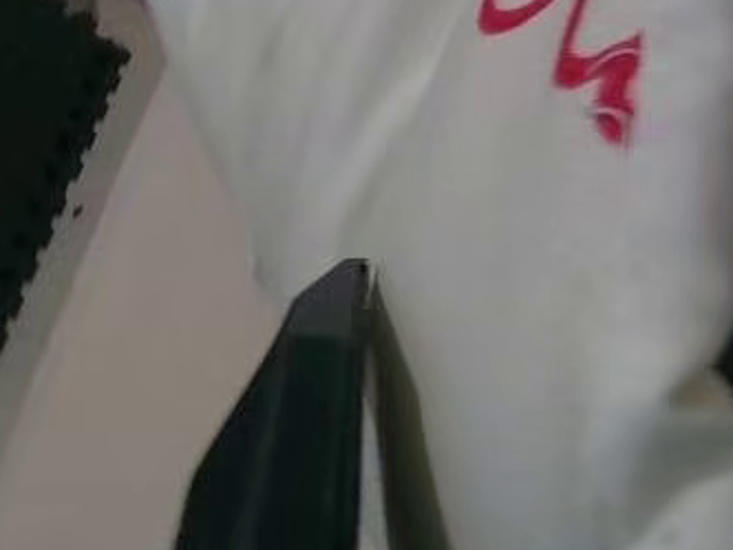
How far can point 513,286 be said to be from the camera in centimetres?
7.6

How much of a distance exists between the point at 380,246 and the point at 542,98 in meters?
0.03

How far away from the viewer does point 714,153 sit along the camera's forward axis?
64mm

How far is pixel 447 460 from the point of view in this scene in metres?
0.08

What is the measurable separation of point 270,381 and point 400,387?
0.02 meters

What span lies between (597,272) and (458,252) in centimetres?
2.3

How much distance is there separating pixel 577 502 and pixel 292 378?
2.7cm

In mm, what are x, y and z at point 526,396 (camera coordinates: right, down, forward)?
(13, 9, 71)

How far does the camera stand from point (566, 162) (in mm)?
73

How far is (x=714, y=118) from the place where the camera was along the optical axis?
65mm

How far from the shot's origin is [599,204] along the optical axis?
6.8cm

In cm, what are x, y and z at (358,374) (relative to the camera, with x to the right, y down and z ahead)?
(-0.1, 0.8, 8.0)

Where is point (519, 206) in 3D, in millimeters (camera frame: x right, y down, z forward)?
(14, -6, 78)

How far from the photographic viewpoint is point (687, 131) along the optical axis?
0.07 m

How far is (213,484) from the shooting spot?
7.7 centimetres

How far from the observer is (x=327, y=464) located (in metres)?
0.07

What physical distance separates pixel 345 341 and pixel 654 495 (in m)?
0.03
